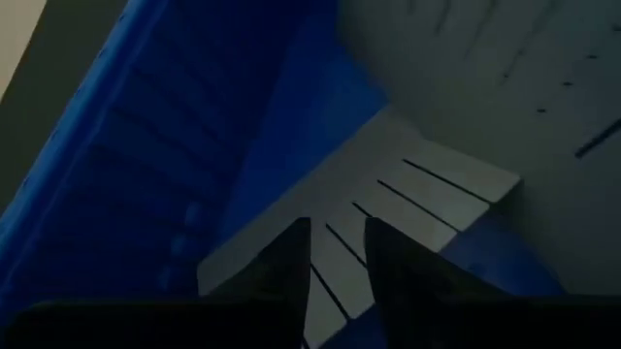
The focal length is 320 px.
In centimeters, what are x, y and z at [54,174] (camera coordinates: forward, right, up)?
(18.3, -15.2, 0.1)

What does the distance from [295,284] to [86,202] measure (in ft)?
0.61

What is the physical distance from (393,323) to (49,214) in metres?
0.20

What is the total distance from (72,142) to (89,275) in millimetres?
88

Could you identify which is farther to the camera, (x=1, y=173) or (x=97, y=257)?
(x=1, y=173)

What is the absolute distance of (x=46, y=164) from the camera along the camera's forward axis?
18.2 centimetres

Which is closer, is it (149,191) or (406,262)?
(406,262)

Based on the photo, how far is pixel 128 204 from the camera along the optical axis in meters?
0.22

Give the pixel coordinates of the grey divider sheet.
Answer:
(389, 194)

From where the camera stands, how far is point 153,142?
9.19 inches

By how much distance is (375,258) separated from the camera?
0.321 ft

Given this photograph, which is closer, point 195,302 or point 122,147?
point 195,302

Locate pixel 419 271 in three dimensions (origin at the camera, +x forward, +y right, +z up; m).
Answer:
(0.069, 0.024, -0.021)

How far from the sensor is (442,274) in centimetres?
6.5

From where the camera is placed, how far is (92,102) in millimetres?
194

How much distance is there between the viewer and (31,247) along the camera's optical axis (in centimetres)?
17.7

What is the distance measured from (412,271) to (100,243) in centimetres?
21.6

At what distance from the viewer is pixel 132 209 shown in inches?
8.89
